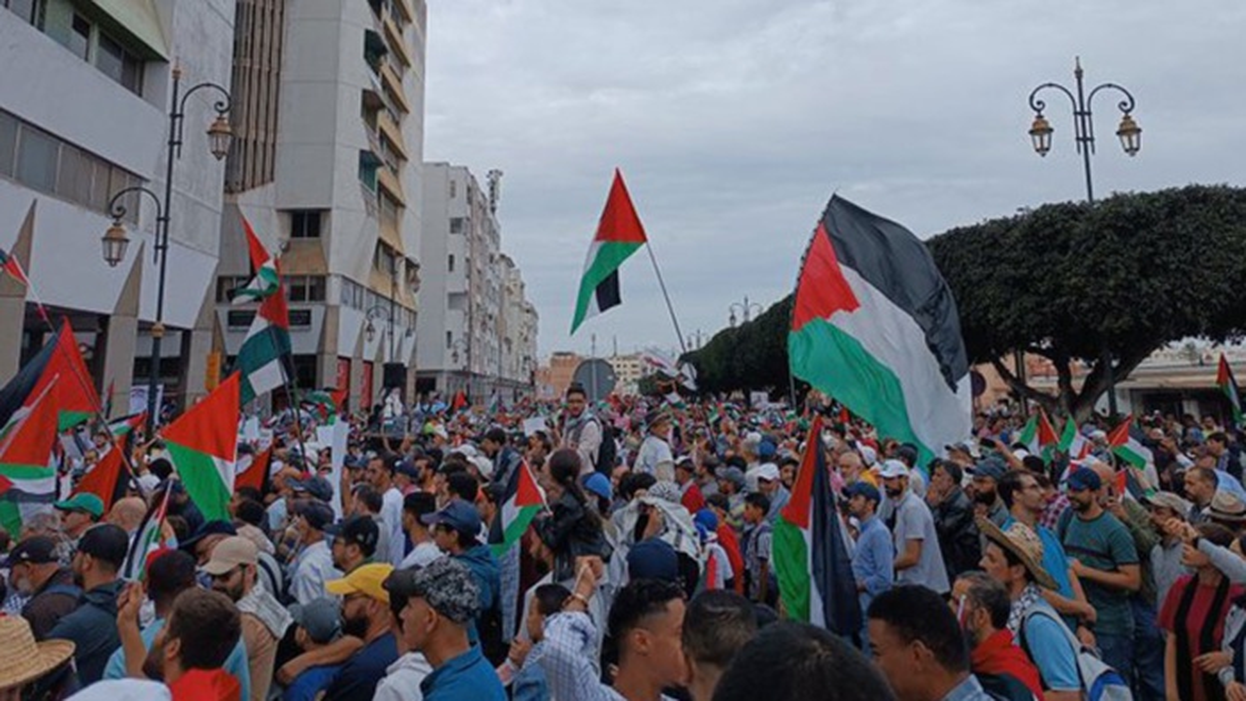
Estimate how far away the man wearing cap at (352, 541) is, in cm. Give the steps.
Opposite edges: (349, 518), (349, 574)
Physical span ≈ 31.6 cm
Span in pixels = 574 - 518 = 56 px
Focal length ≈ 800 px
Depth = focal length · physical span / span in pixels = 800 · 31.6 / 56 = 451.4 cm
